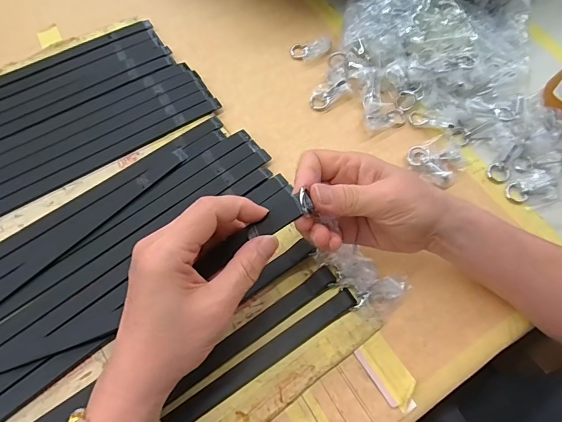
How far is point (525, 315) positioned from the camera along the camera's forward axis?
32.0cm

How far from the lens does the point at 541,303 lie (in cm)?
30.5

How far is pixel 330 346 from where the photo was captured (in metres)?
0.31

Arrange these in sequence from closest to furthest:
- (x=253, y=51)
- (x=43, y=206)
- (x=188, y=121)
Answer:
(x=43, y=206) < (x=188, y=121) < (x=253, y=51)

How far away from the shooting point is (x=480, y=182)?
39.1cm

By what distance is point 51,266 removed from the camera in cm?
33.8

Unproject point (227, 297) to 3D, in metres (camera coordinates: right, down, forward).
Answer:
(-0.033, 0.053, 0.239)

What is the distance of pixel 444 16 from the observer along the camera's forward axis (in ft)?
1.41

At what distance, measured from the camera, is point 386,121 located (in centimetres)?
41.1

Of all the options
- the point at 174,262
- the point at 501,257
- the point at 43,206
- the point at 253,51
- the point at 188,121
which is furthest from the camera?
the point at 253,51

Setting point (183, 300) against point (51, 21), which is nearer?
point (183, 300)

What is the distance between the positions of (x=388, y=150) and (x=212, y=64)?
8.89 inches

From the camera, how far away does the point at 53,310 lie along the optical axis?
1.041 feet

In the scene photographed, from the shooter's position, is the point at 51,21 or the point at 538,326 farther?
the point at 51,21

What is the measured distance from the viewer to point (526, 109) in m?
0.42

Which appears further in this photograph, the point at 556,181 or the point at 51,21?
the point at 51,21

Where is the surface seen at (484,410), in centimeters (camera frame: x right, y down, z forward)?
(44.1, 43.1, 84.5)

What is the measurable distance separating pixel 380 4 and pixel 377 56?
6.0 cm

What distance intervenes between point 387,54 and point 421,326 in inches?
11.74

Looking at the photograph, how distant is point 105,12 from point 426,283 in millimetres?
496

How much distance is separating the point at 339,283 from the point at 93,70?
354mm

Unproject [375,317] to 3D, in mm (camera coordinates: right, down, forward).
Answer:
(80, 89, 325)

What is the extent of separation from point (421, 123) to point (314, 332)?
253 mm
